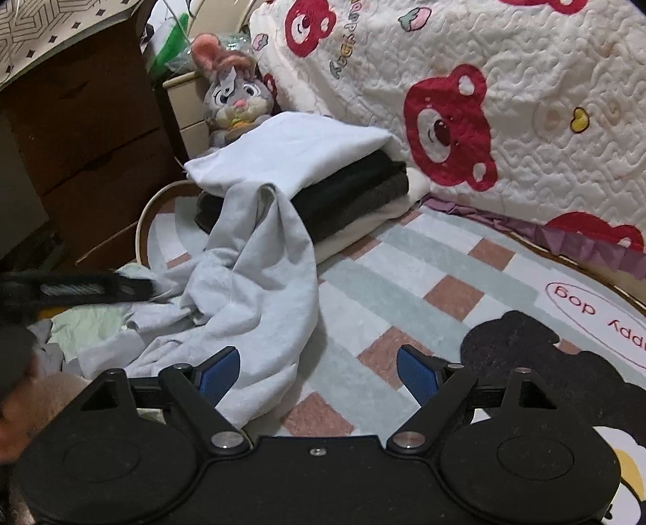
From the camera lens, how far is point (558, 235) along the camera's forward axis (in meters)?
0.421

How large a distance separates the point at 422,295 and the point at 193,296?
0.310m

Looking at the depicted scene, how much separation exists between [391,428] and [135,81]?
30.11 inches

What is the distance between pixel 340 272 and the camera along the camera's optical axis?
0.492 m

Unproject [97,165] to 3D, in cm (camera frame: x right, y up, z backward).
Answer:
(-48.7, 22.1, -51.6)

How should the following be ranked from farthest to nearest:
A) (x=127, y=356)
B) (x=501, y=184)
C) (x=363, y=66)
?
(x=363, y=66) > (x=501, y=184) > (x=127, y=356)

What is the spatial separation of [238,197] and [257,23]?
0.831 meters

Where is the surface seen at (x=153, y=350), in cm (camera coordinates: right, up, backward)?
(-20.1, -10.2, -31.4)

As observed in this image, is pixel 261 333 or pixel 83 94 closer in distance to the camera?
pixel 261 333

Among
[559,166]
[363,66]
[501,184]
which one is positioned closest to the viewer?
[559,166]

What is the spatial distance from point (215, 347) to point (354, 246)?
0.311 meters

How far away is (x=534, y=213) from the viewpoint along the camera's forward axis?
1.468 ft

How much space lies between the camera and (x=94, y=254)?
59.3 cm

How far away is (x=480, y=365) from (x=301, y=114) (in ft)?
1.771

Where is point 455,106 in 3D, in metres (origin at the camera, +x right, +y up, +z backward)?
(0.241, 0.288, -0.474)

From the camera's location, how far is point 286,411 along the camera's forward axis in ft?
1.060

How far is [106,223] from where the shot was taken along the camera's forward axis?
1.932 ft

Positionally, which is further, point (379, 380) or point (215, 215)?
point (215, 215)

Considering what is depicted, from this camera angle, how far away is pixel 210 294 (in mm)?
357

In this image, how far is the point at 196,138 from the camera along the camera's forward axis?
82.6cm

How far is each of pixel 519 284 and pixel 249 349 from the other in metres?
0.401

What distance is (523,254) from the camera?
0.458 metres

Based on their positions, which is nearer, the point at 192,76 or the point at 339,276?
the point at 339,276
